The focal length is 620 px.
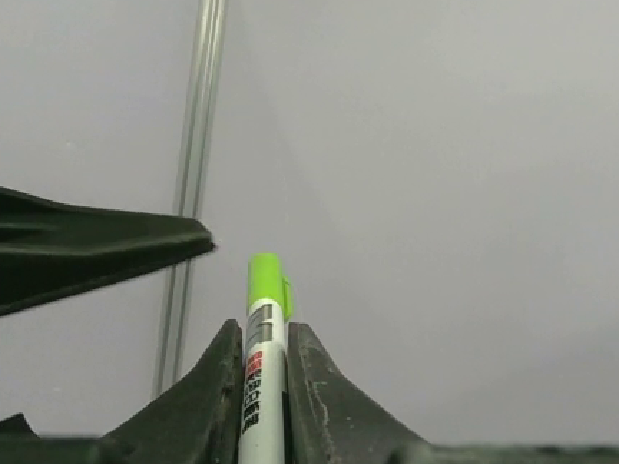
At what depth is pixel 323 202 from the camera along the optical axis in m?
0.83

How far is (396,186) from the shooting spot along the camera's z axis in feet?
2.56

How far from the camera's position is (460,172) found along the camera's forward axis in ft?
2.44

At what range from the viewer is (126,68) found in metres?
0.82

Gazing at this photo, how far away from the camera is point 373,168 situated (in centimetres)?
79.6

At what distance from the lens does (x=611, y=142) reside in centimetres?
67.3

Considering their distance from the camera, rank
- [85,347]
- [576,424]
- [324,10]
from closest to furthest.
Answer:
[576,424] < [85,347] < [324,10]

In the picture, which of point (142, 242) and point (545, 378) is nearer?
point (142, 242)

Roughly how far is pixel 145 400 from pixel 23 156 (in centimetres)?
40.0

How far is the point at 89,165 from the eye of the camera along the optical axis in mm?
775

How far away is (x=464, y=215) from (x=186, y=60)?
0.47 m

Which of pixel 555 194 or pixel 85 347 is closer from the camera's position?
pixel 555 194

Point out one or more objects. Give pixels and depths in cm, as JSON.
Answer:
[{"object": "white marker", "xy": [265, 398], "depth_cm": 11.7}]

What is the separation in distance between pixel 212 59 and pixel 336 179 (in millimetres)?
278

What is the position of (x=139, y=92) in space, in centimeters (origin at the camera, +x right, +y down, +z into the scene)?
(-23.3, -19.0, 84.1)

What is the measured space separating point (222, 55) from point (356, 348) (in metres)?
0.47

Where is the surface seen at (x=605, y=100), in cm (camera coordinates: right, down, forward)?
(31.1, -13.8, 67.9)

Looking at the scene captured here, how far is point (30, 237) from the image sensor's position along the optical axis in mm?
137
